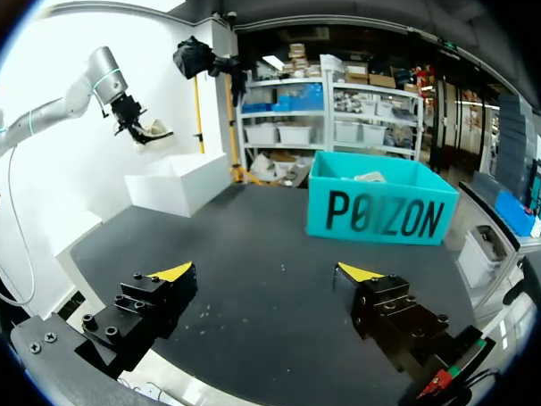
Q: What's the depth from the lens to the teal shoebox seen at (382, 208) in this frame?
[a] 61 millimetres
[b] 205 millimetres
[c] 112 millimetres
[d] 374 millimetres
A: [d] 374 millimetres
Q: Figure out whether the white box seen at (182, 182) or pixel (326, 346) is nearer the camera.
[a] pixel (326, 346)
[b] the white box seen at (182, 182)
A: [a] pixel (326, 346)
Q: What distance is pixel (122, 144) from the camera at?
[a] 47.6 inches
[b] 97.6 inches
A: [a] 47.6 inches
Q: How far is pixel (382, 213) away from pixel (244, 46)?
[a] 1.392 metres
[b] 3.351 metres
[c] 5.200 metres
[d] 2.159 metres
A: [b] 3.351 metres
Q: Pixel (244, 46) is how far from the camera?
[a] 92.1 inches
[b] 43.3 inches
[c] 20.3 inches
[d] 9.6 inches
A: [a] 92.1 inches
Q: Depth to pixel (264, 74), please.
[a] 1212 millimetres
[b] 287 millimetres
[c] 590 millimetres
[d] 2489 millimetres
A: [d] 2489 millimetres
